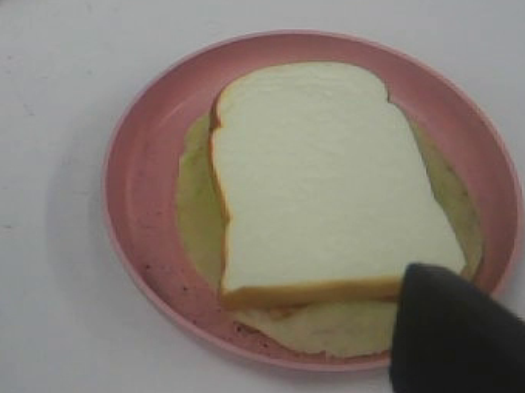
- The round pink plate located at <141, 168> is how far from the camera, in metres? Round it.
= 0.43
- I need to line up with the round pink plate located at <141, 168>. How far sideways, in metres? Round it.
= 0.01 to the left
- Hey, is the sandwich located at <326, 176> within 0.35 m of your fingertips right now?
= Yes
